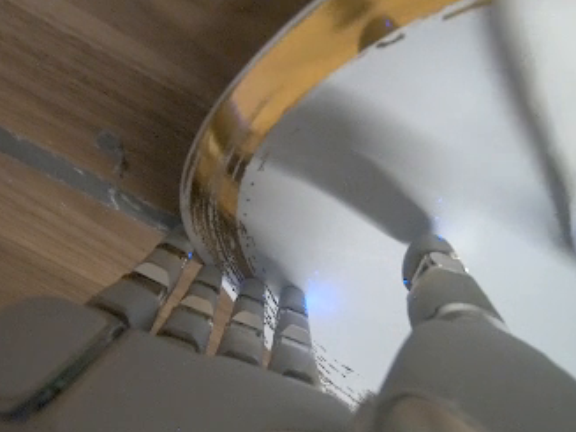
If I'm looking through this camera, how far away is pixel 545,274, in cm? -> Relative to the camera, pixel 545,274 sits at a depth of 12.0 cm.
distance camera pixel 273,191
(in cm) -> The camera sees pixel 273,191 at a depth of 12.2 cm.
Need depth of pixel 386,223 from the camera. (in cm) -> From the viewpoint of this photo, pixel 386,223 is 12.3 cm away.
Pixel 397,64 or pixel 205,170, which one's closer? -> For pixel 205,170 versus pixel 397,64, closer to the camera is pixel 397,64.
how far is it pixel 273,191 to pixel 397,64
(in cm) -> From pixel 273,191 to pixel 397,64 it is 4.8 cm.
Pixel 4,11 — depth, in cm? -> The distance from the camera to pixel 4,11 is 11.7 cm.
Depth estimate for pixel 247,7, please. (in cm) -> In camera coordinates, pixel 247,7 has a depth of 10.2 cm.
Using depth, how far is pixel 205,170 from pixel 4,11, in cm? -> Going straight from pixel 205,170 to pixel 4,11 covers 7.2 cm.
